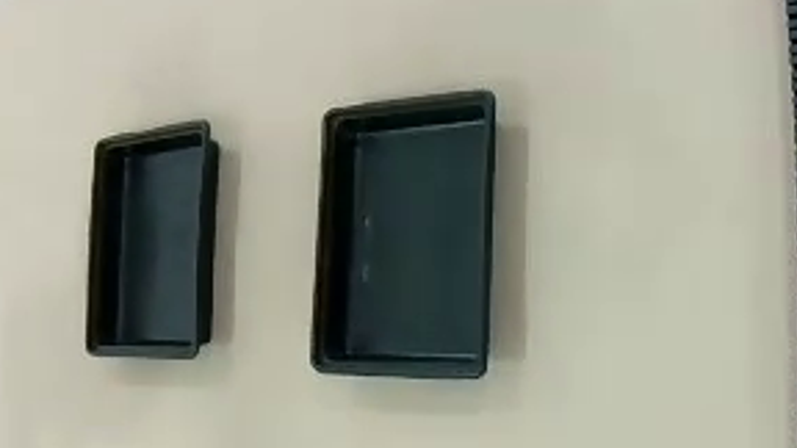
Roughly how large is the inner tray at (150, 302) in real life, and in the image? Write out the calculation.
Actual size ≈ 19.0 cm
Opposite edges: (148, 355), (156, 131)
Apparent size = √((156 − 148)² + (355 − 131)²) = 224 px
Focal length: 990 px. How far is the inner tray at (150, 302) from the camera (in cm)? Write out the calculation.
Distance from the camera = focal length × actual size ÷ apparent size = 990 × 19.0 ÷ 224 = 84.0 cm
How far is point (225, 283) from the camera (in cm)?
77.9
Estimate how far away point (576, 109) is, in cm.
63.1
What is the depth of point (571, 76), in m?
0.633
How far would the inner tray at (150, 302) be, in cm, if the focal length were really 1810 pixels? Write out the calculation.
Distance from the camera = focal length × actual size ÷ apparent size = 1810 × 19.0 ÷ 224 = 153.5 cm
